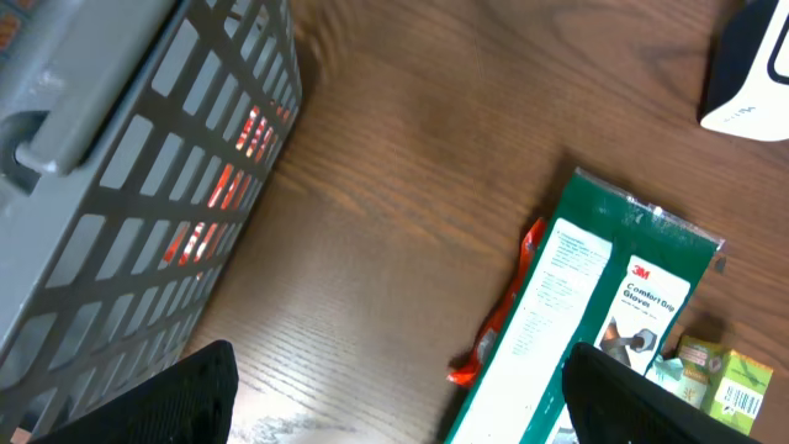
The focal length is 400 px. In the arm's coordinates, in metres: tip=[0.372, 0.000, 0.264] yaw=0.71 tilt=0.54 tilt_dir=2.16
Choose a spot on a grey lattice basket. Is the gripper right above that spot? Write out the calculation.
Grey lattice basket: at (125, 215)
Spot straight below the gripper: (375, 283)
Error right in the picture ≈ -0.097 m
Error up in the picture ≈ 0.040 m
Picture right, in the arm's axes = (cos(yaw), sin(yaw)) = (cos(0.71), sin(0.71)) = (0.758, 0.652)
Picture up, in the arm's axes = (-sin(yaw), cos(yaw)) = (-0.652, 0.758)
Move = error right * picture right + error up * picture up = -0.097 * (0.758, 0.652) + 0.040 * (-0.652, 0.758) = (-0.100, -0.033) m
Goal = tip + move = (0.372, 0.000) + (-0.100, -0.033) = (0.272, -0.033) m
Distance to move = sqrt((-0.100)^2 + (-0.033)^2) = 0.105 m
Lined up (within 0.02 m)? 0.105 >= 0.02, so no
